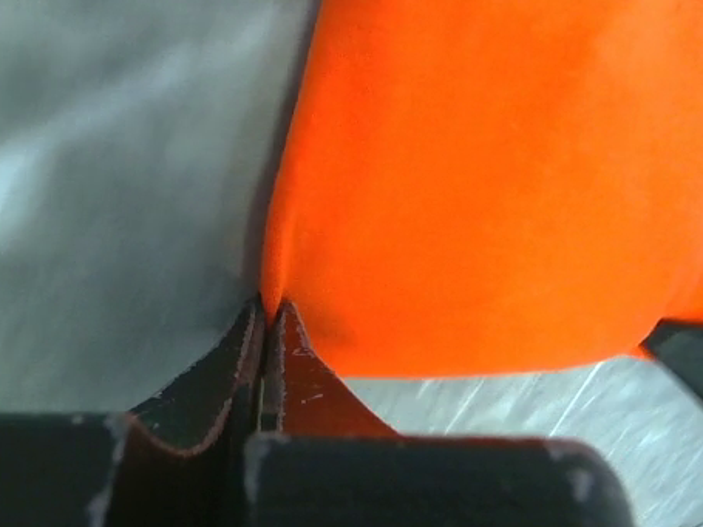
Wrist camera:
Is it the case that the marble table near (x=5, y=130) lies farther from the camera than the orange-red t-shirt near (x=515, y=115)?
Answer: No.
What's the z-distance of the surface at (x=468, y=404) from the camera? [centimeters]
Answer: About 23.4 centimeters.
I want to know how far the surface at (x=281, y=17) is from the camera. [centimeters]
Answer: About 12.3 centimeters.
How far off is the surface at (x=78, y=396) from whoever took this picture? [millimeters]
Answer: Roughly 133 millimeters.
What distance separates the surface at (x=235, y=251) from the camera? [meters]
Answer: Looks like 0.142 meters.
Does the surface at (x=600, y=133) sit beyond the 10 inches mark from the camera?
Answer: No.
